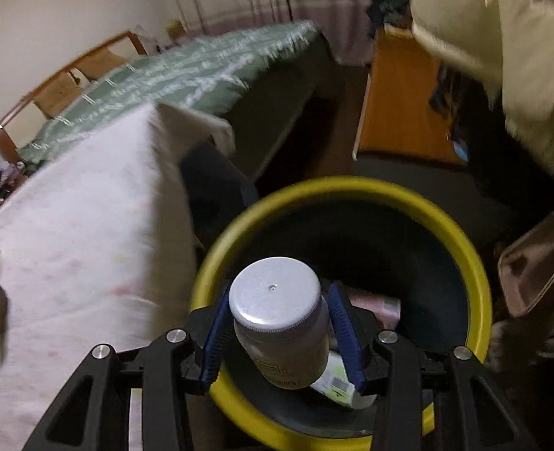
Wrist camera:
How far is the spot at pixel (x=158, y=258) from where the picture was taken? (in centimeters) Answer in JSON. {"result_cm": 19.2}
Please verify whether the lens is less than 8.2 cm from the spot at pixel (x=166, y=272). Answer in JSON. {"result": false}
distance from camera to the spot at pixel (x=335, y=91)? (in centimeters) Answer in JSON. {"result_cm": 198.3}
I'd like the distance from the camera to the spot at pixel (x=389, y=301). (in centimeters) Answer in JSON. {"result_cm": 29.2}
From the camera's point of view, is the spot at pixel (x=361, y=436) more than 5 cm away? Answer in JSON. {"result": true}
